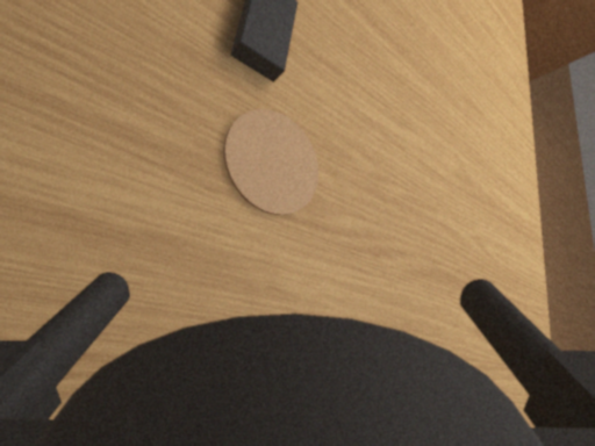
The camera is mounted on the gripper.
**Compute the norm of the vector from the coaster seen at 271,162 to the box seen at 265,36. Reply in plain English.**
The segment joining the coaster seen at 271,162 and the box seen at 265,36 has a length of 11.0 centimeters.

**How far does the spot at 21,132 lie from the point of view of this shot? Reply in plain English.**
Looking through the camera, the spot at 21,132 is about 18.4 centimeters away.

**Looking at this photo, what's the depth of the coaster seen at 271,162? Reply in plain English.**
The camera sees the coaster seen at 271,162 at a depth of 27.9 centimeters.

**Guess how far the box seen at 265,36 is from the lens. Reply in plain English.**
Along the camera's viewing axis, the box seen at 265,36 is 27.7 centimeters out.

**please estimate depth for the spot at 253,51
Reply in plain English.**
The picture puts the spot at 253,51 at a depth of 26.8 centimeters.

